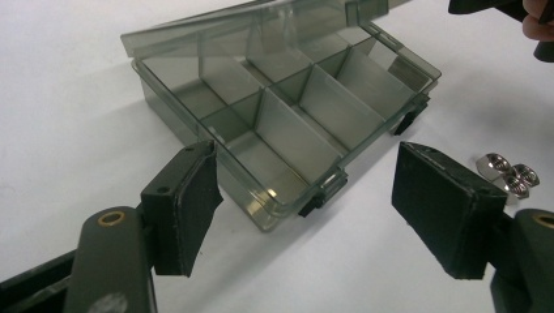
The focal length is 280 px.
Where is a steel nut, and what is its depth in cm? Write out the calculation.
Position in the image: (493, 166)
Opposite edges: (487, 154), (498, 176)
Span in pixels = √((498 - 487)² + (176 - 154)²) = 25 px
Actual span ≈ 1.9 cm
Distance from the camera = focal length · actual span / span in pixels = 280 · 1.9 / 25 = 21.3 cm
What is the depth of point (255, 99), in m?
0.175
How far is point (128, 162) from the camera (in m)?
0.170
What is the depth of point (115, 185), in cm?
16.1
